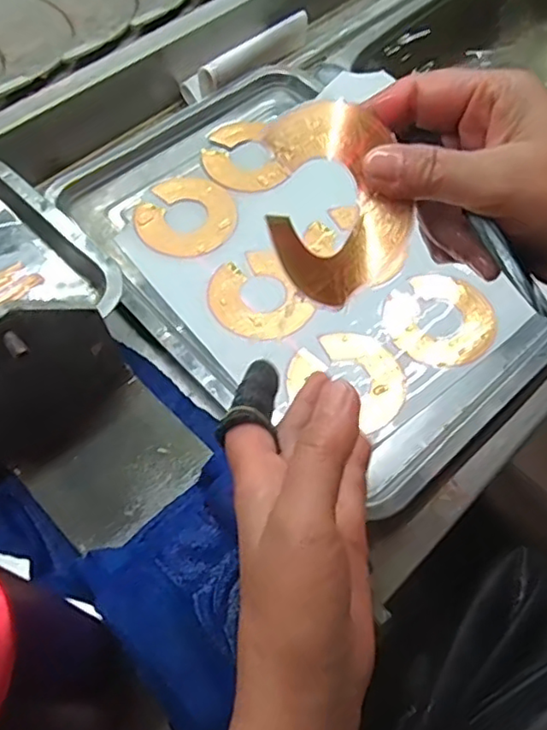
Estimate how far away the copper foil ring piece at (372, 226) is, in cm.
28.5
